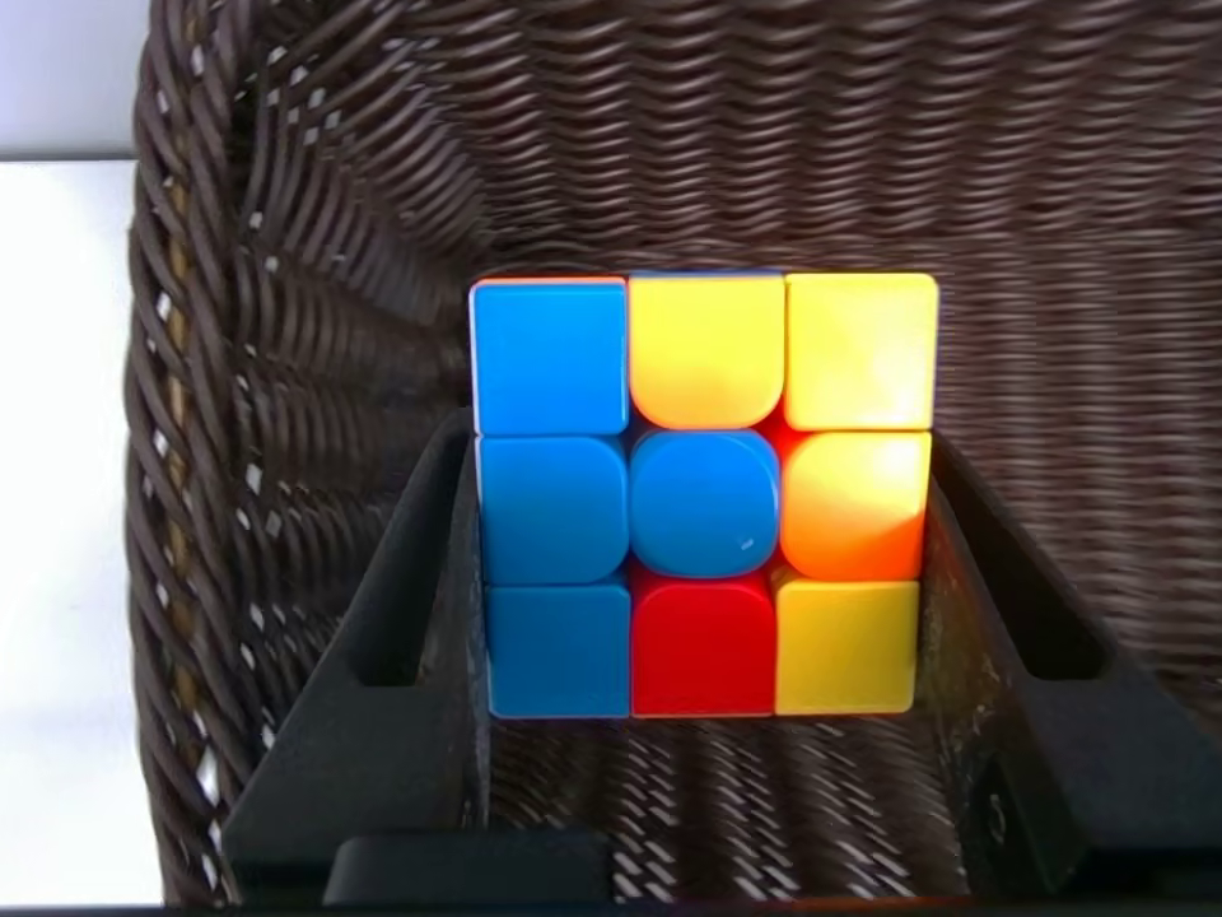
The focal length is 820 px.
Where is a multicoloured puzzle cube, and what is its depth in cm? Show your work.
Pixel: (705, 403)
Edges: (481, 497), (926, 492)
Size in pixels = √((926 - 481)² + (497 - 492)²) = 445 px
Physical size ≈ 6.1 cm
Depth = focal length · physical size / size in pixels = 820 · 6.1 / 445 = 11.2 cm
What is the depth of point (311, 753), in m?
0.076
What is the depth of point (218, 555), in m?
0.135
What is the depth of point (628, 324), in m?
0.108
